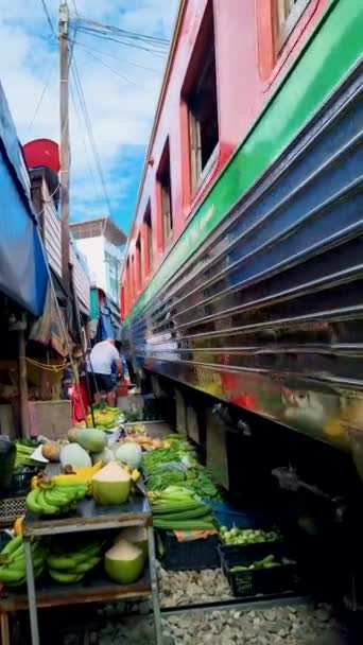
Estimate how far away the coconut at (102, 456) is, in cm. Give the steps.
Opposite edges: (92, 461), (113, 451)
Real size: about 12.7 cm
Size in the image = sqrt((113 - 92)^2 + (461 - 451)^2) = 23 px
Focal length: about 500 px
Depth = focal length * real size / size in the image = 500 * 12.7 / 23 = 276.1 cm
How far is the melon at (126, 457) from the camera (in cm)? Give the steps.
Opposite edges: (114, 455), (142, 455)
Real size: about 14.9 cm
Size in the image = 142 - 114 = 28 px
Depth = focal length * real size / size in the image = 500 * 14.9 / 28 = 266.1 cm
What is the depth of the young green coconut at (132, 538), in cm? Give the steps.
Opposite edges: (114, 540), (147, 540)
Real size: about 14.5 cm
Size in the image = 147 - 114 = 33 px
Depth = focal length * real size / size in the image = 500 * 14.5 / 33 = 219.7 cm
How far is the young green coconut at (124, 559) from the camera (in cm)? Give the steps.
Opposite edges: (124, 539), (124, 584)
Real size: about 18.3 cm
Size in the image = 584 - 539 = 45 px
Depth = focal length * real size / size in the image = 500 * 18.3 / 45 = 203.3 cm
